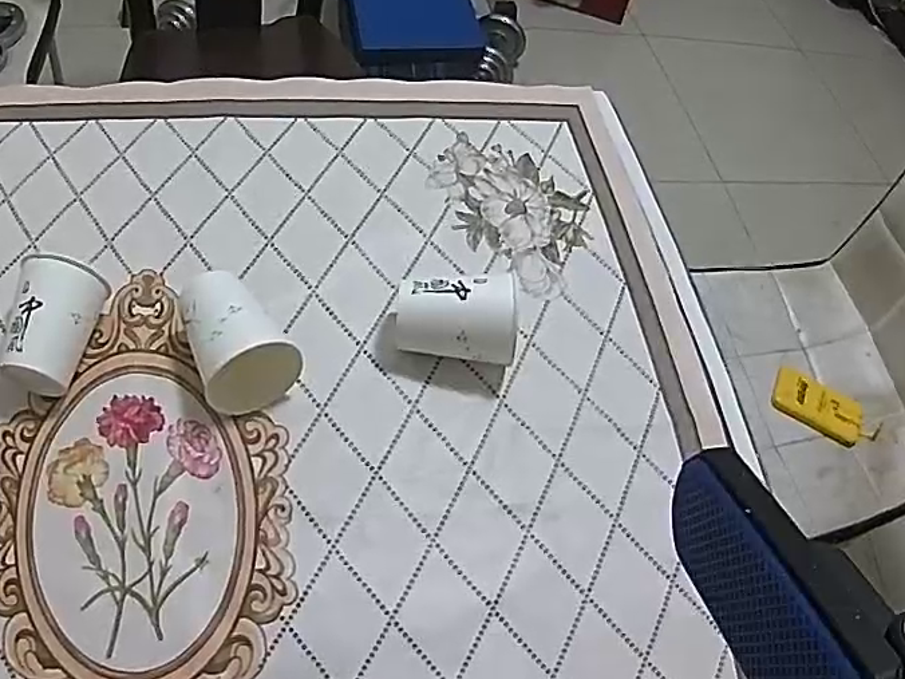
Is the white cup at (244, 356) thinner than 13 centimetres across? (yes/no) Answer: Yes.
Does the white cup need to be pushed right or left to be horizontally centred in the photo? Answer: Right.
